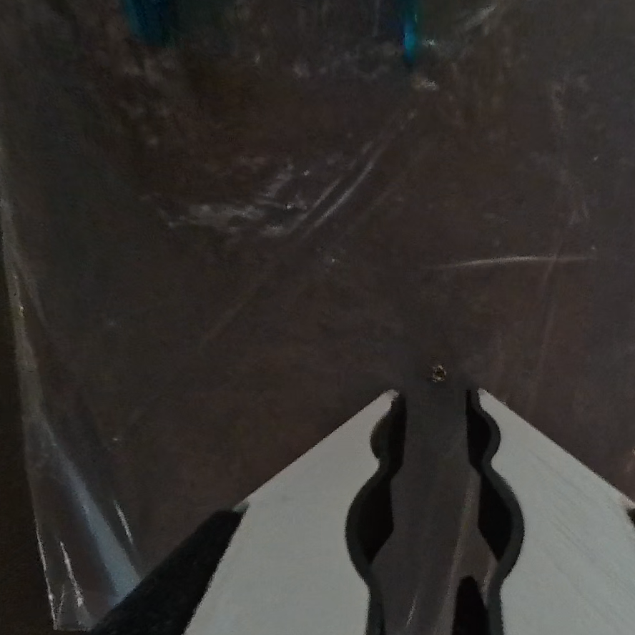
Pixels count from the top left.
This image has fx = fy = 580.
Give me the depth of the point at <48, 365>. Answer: roughly 171 millimetres
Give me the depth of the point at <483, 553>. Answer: roughly 154 millimetres
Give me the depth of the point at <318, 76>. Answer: roughly 154 millimetres
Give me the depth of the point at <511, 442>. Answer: roughly 103 millimetres
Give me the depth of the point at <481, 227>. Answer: roughly 149 millimetres
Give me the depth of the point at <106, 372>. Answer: roughly 169 millimetres
